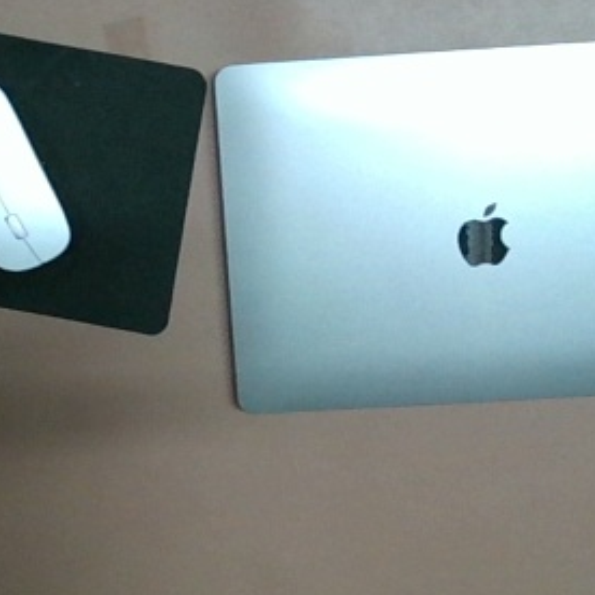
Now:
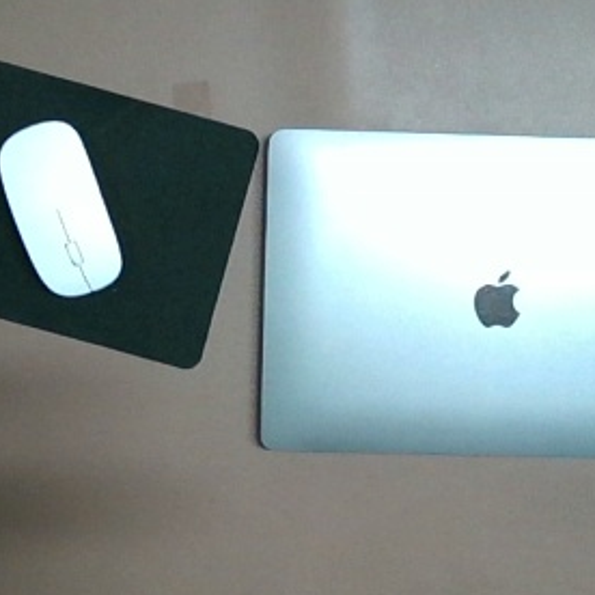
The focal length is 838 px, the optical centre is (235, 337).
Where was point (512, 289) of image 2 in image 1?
[499, 223]
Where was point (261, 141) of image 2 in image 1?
[208, 79]
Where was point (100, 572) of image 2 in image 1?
[88, 545]
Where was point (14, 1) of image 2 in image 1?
out of view
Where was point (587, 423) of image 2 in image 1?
[589, 359]
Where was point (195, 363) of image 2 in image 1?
[161, 328]
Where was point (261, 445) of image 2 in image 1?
[240, 407]
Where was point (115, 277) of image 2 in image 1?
[64, 246]
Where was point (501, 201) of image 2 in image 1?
[482, 124]
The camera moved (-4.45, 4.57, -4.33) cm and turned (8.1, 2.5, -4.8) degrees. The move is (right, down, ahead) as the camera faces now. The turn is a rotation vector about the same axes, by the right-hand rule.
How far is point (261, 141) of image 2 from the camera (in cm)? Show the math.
Match in image 1: (208, 79)
Lens distortion: small
Without the rotation = (208, 79) rotated by (-8.1, -2.5, 4.8) degrees = (189, 201)
Disparity in x = 189 − 261 = -72 px
Pixels from centre = 189 − 235 = -46 px
Depth = (focal length × move right − pixels from centre × move ahead) / disparity = (838 × (-4.45) − (-46) × (-4.33)) / (-72) = (-3729.1 − 199.18) / (-72) = -3928.28 / (-72) = 54.6 cm
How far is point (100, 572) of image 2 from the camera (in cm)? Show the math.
Match in image 1: (88, 545)
Lens distortion: small
Without the rotation = (88, 545) rotated by (-8.1, -2.5, 4.8) degrees = (19, 663)
Disparity in y = 663 − 572 = 91 px
Pixels from centre = 663 − 337 = 326 px
Depth = (focal length × move down − pixels from centre × move ahead) / disparity = (838 × 4.57 − 326 × (-4.33)) / 91 = (3829.66 − (-1411.58)) / 91 = 5241.24 / 91 = 57.6 cm
